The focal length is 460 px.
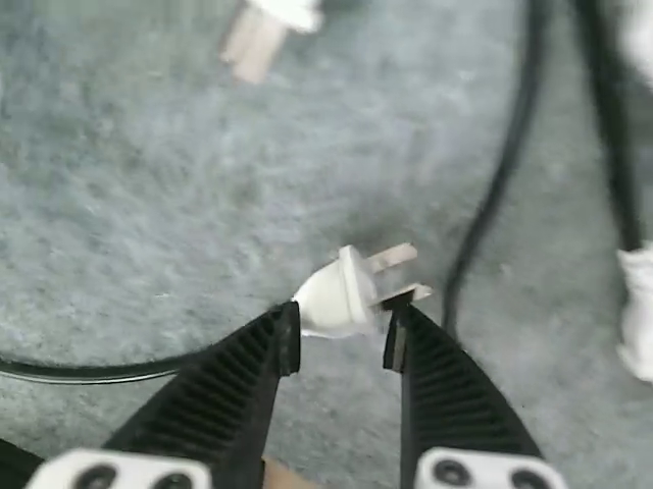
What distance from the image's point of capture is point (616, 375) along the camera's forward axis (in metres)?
0.159

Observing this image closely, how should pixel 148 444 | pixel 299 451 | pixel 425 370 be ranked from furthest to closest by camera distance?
pixel 299 451
pixel 425 370
pixel 148 444

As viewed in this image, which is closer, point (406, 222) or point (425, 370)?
point (425, 370)

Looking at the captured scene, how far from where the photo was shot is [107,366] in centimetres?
15.4

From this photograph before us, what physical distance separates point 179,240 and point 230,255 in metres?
0.015

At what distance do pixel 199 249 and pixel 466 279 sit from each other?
82mm

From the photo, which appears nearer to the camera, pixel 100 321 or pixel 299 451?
pixel 100 321

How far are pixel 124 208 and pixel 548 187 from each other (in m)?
0.119

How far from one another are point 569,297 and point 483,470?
0.090 metres

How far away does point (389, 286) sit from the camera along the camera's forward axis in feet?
0.474

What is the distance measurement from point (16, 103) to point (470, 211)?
124 millimetres

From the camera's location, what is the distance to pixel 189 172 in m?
0.126

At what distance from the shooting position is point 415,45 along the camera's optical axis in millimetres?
118

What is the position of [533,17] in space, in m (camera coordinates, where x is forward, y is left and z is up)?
(0.113, -0.051, 0.054)

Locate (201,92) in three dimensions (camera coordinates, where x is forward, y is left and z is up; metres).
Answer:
(0.119, 0.031, 0.038)

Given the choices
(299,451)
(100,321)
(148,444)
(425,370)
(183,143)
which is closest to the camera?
(148,444)

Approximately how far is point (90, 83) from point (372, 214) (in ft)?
0.267

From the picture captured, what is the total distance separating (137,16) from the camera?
111mm

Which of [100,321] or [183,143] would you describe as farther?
[100,321]

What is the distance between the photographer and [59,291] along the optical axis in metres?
0.140

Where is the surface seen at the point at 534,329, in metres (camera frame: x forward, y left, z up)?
(0.151, -0.069, -0.029)

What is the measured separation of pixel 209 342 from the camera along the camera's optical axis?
0.154 meters

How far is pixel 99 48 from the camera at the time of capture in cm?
11.3
